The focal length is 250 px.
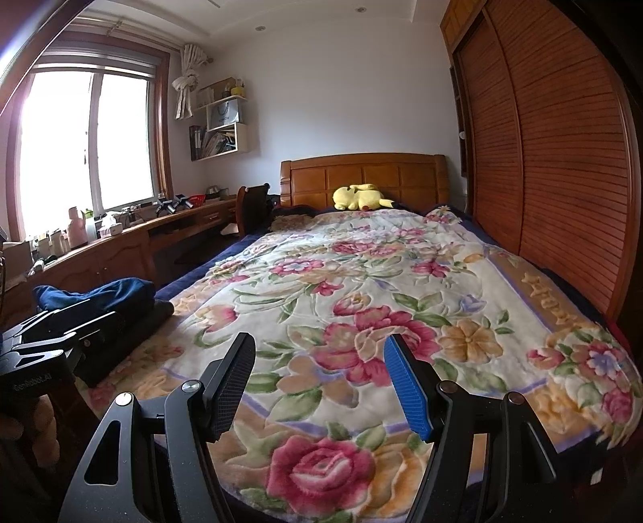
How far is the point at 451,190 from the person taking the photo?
1858mm

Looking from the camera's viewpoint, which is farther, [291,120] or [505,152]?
[291,120]

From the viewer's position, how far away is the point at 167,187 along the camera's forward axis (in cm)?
163.2

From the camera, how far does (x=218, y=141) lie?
72.92 inches

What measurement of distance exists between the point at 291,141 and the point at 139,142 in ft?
4.258

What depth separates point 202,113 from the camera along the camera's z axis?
69.27 inches

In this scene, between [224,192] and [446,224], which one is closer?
[446,224]

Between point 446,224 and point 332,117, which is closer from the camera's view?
point 446,224

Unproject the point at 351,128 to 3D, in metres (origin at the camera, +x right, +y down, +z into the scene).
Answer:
(0.255, -1.212, 1.828)

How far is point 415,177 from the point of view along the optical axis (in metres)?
1.824

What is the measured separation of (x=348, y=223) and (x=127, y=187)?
5.405 ft

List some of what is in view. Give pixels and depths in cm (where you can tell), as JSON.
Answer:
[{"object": "dark blue garment", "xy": [105, 292]}, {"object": "chair", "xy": [251, 205], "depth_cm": 145.2}, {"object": "floral blanket", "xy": [362, 306]}, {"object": "wooden desk", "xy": [121, 250], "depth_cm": 92.4}]

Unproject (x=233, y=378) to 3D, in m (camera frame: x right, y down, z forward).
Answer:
(-0.037, 0.045, 0.097)

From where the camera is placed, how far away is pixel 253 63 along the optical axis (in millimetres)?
1658

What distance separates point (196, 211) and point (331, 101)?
140.9cm

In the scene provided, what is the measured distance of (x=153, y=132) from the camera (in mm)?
1429

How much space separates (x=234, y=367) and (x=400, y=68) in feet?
7.859

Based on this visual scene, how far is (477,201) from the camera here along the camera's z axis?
142.5cm
